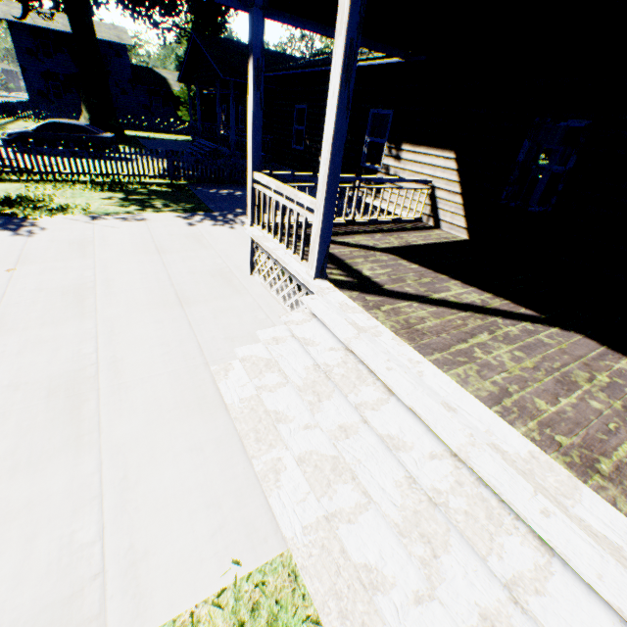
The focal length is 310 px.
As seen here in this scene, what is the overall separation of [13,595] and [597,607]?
368 centimetres

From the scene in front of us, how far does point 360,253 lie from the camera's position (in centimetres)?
589

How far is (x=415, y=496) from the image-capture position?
2443 mm

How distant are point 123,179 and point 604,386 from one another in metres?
16.3

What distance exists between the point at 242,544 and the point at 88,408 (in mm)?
2273

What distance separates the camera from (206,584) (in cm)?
229

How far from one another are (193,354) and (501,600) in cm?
396

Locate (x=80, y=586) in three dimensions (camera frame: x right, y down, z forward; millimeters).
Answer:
(-1634, 1916, 2201)

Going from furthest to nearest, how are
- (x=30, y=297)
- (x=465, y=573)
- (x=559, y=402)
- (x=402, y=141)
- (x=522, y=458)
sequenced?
(x=402, y=141)
(x=30, y=297)
(x=559, y=402)
(x=522, y=458)
(x=465, y=573)

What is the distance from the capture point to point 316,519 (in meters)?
2.59

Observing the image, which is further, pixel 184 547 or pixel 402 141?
pixel 402 141

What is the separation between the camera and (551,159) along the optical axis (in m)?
10.6

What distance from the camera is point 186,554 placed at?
2426 millimetres

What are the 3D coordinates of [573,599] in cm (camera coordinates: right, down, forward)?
(151, 166, 182)

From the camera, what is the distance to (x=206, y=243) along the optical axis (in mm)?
8117

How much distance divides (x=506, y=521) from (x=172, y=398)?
3394 millimetres

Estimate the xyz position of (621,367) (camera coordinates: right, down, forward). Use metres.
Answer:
(3.52, 0.62, 3.58)

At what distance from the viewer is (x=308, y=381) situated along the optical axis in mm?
3389

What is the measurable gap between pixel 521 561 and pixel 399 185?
29.6ft

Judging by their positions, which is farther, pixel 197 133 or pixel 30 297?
pixel 197 133

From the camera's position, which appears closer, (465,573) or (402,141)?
(465,573)

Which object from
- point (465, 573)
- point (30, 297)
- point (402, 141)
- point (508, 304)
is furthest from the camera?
point (402, 141)

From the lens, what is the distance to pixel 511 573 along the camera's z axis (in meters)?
1.90
